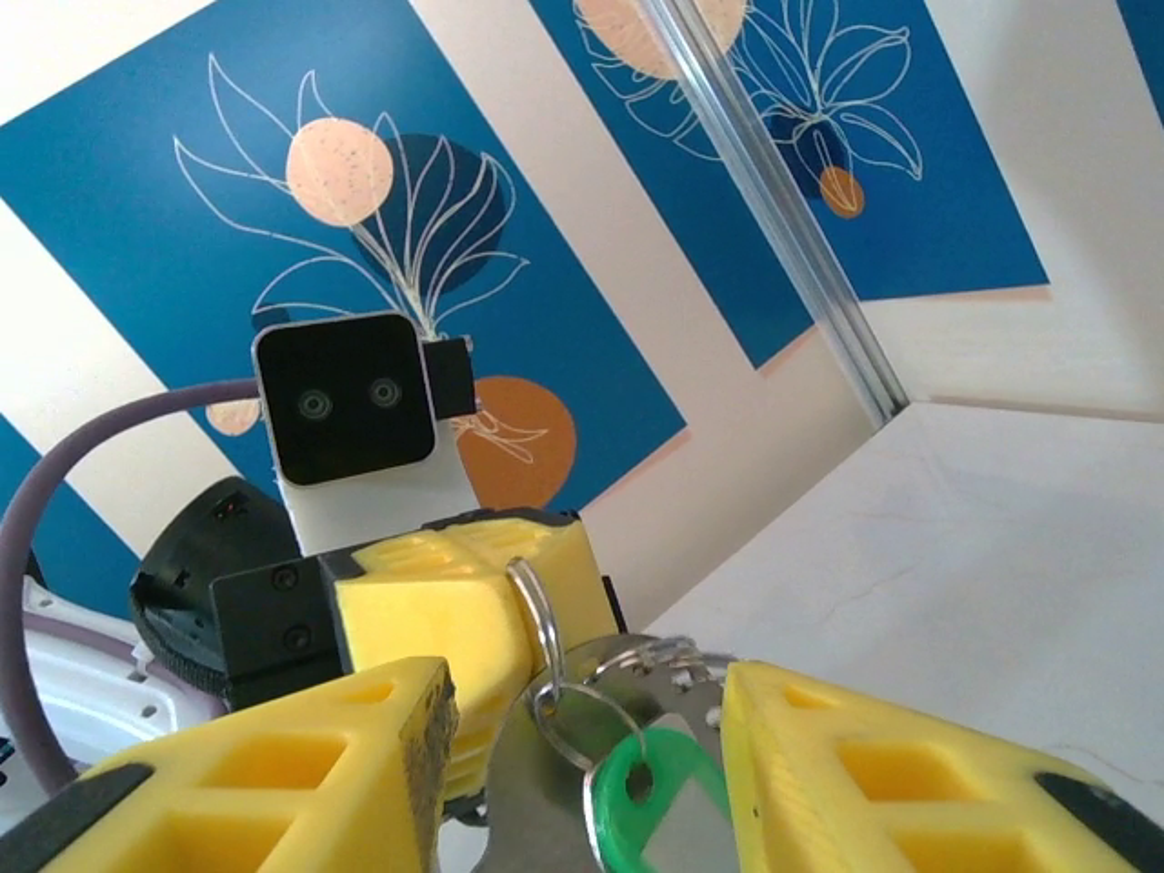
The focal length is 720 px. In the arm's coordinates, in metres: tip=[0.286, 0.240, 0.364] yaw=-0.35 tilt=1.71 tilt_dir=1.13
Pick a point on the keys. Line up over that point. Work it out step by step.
Keys: at (537, 810)
Where the gripper would land: (618, 731)
Error right in the picture ≈ -0.015 m
Error up in the picture ≈ -0.002 m
Picture right, in the arm's axes = (cos(yaw), sin(yaw)) = (cos(-0.35), sin(-0.35)) = (0.939, -0.343)
Picture up, in the arm's axes = (-sin(yaw), cos(yaw)) = (0.343, 0.939)
Move = error right · picture right + error up · picture up = -0.015 · (0.939, -0.343) + (-0.002) · (0.343, 0.939) = (-0.015, 0.003) m
Goal = tip + move = (0.286, 0.240) + (-0.015, 0.003) = (0.271, 0.243) m
Length of the move = √((-0.015)² + 0.003²) = 0.015 m
Lined up to begin with (within 0.02 m)? 0.015 < 0.02, so yes
